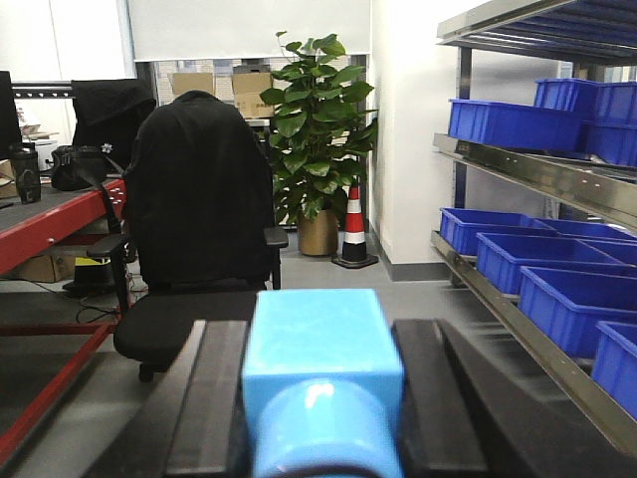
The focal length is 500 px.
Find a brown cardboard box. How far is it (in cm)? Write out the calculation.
Location: (249, 85)
Edges: (252, 72), (253, 117)
Size in the image = √((253 - 252)² + (117 - 72)²) = 45 px
Actual size ≈ 26.6 cm
Depth = focal length · actual size / size in the image = 500 · 26.6 / 45 = 295.6 cm
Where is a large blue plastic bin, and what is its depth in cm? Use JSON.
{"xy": [564, 303], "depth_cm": 139.7}
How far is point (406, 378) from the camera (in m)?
0.089
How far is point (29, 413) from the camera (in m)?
1.614
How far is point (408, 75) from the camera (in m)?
2.500
